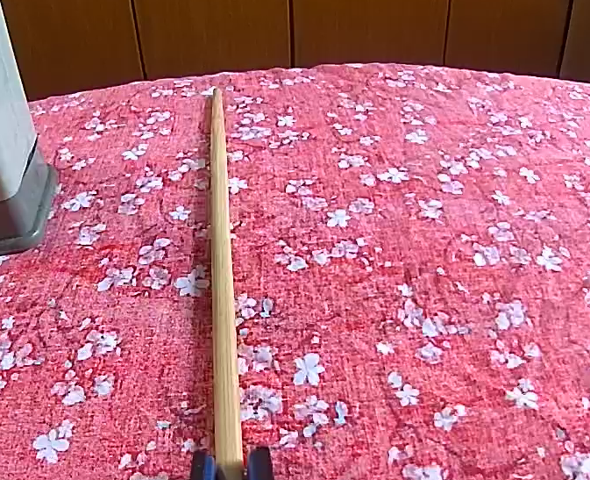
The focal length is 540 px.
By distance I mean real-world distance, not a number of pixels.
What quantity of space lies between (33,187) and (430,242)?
6.01 inches

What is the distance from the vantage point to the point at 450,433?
13.2 cm

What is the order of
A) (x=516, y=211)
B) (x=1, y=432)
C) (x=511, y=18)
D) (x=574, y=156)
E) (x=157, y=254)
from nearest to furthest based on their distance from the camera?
(x=1, y=432) < (x=157, y=254) < (x=516, y=211) < (x=574, y=156) < (x=511, y=18)

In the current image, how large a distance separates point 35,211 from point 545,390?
0.19m

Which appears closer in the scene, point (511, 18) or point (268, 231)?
point (268, 231)

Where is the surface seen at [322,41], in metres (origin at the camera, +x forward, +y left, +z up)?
(1.331, -0.078, 0.511)

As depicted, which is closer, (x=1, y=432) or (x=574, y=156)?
(x=1, y=432)

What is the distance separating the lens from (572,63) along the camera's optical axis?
1422 millimetres

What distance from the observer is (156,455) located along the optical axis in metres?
0.12

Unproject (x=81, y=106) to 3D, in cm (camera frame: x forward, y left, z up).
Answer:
(27.8, 11.4, 7.7)

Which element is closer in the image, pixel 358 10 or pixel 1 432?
pixel 1 432

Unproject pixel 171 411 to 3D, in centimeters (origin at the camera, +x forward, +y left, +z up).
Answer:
(13.6, 3.3, -4.5)

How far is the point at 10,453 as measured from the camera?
0.12 meters

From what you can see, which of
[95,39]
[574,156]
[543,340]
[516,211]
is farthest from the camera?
[95,39]

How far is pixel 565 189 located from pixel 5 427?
0.24 metres

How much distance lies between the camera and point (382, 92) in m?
0.29

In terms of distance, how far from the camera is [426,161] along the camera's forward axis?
235 millimetres

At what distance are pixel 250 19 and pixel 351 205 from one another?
119.1 cm

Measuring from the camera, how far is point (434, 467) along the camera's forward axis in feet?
0.41

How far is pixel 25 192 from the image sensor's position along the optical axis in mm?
188

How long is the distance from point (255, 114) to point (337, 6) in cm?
114.5

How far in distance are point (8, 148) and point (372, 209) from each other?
0.447 feet

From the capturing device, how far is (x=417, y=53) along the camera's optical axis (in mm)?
1381
